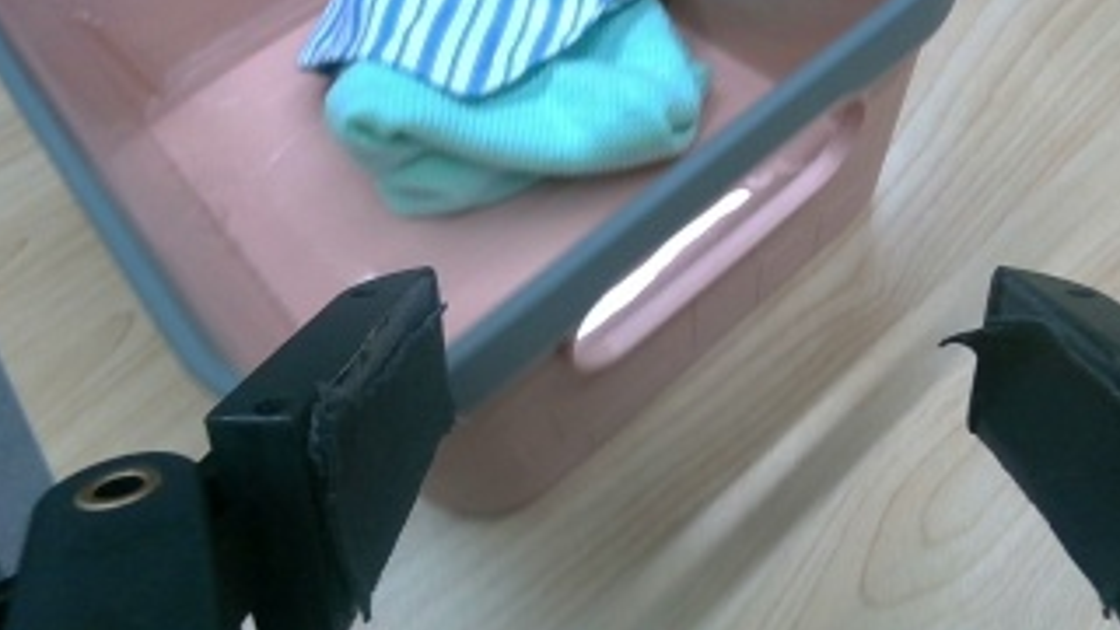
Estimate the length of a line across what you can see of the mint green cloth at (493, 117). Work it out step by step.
Physical size ~ 11.2 cm
Endpoints: (349, 151), (704, 69)
Size in pixels = sqrt((704 - 349)**2 + (151 - 69)**2) = 364 px
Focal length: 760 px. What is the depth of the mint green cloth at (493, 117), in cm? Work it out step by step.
Distance = focal length * physical size / size in pixels = 760 * 11.2 / 364 = 23.4 cm
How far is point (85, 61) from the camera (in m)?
0.265
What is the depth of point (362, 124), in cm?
21.6
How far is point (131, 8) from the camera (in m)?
0.285
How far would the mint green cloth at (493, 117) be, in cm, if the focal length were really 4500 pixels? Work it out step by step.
Distance = focal length * physical size / size in pixels = 4500 * 11.2 / 364 = 138.5 cm
